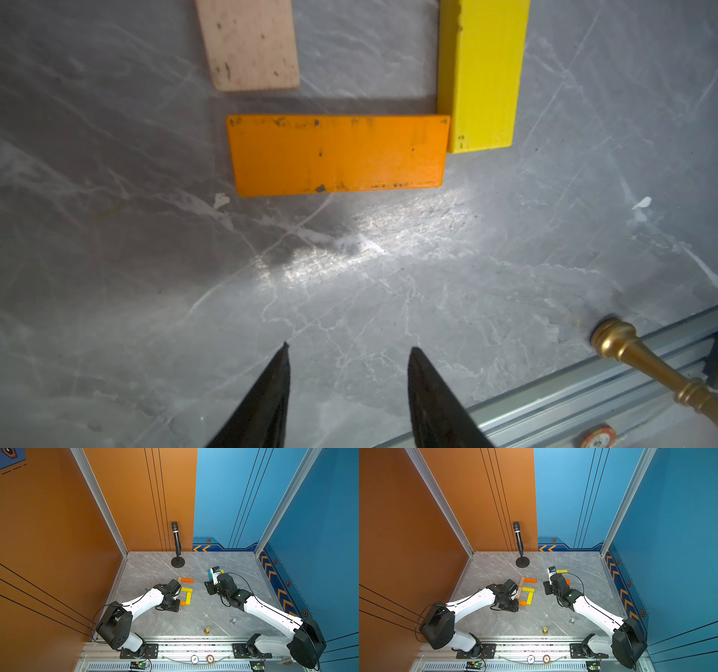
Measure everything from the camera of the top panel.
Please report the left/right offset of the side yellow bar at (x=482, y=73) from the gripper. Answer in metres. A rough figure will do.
right 0.05 meters

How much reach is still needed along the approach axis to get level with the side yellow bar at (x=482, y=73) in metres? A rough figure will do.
0.05 meters

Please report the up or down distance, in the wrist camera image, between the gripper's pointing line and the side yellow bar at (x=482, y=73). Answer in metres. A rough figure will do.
up 0.09 meters

